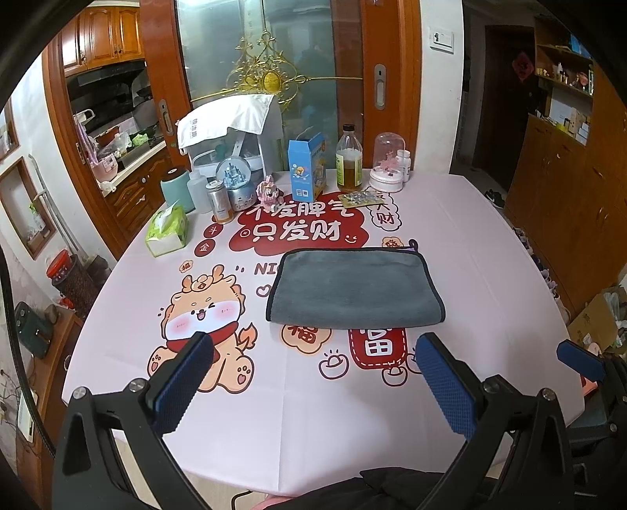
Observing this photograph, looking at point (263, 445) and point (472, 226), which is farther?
point (472, 226)

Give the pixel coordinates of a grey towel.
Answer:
(355, 288)

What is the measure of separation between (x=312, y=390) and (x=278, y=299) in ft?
0.519

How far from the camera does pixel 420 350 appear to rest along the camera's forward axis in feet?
0.347

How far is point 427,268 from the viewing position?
0.438m

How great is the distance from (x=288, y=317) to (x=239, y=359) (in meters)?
0.108

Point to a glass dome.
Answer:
(387, 162)

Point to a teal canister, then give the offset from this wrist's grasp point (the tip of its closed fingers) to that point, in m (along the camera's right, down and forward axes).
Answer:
[176,188], offset (-0.399, -0.263, 0.477)

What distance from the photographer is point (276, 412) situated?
0.294 meters

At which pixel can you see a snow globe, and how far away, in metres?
(235, 183), 0.608 metres

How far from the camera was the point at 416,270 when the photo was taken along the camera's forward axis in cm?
43.9

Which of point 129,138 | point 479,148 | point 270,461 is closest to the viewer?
point 270,461

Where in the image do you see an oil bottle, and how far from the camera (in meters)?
(349, 161), 0.604 meters

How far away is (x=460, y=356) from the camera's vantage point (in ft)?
1.051

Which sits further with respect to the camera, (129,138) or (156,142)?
(156,142)

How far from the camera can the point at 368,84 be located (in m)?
0.605

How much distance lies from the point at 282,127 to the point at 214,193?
0.387 meters

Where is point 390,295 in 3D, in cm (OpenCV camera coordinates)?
(13.7, 5.2, 40.5)

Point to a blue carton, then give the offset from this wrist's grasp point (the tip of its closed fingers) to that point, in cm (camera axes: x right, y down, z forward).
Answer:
(308, 167), offset (-0.9, -28.3, 44.3)

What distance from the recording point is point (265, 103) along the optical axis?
57.6cm

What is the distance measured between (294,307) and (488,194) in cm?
254.1

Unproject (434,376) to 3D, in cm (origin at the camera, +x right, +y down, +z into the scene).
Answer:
(5.4, 4.9, 8.9)

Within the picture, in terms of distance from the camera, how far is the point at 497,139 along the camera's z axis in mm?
2045
